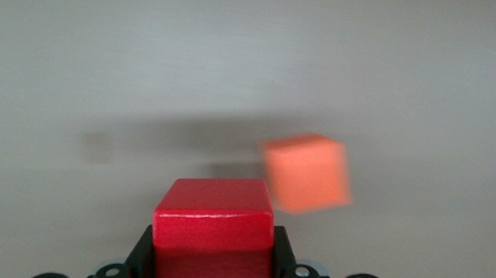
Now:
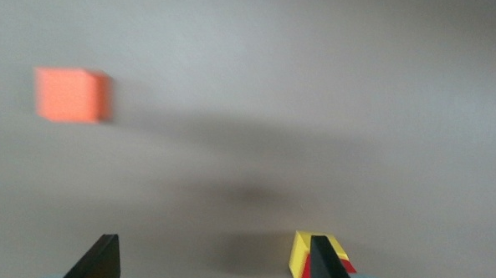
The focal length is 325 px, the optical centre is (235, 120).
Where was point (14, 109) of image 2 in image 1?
hidden
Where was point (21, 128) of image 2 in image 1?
hidden
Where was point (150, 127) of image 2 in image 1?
[375, 189]
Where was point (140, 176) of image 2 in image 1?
[371, 252]
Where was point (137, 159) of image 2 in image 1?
[365, 231]
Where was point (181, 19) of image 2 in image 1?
[393, 50]
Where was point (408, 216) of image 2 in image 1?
out of view
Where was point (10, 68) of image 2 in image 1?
[195, 154]
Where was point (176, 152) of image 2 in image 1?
[410, 212]
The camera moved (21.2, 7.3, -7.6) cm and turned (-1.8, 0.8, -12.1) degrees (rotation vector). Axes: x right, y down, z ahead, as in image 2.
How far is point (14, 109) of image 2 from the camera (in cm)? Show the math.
Same point in image 1: hidden, so can't triangulate
Depth ~ 37.3 cm
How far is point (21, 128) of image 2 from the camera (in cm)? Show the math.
Same point in image 1: hidden, so can't triangulate
Depth ~ 37.6 cm
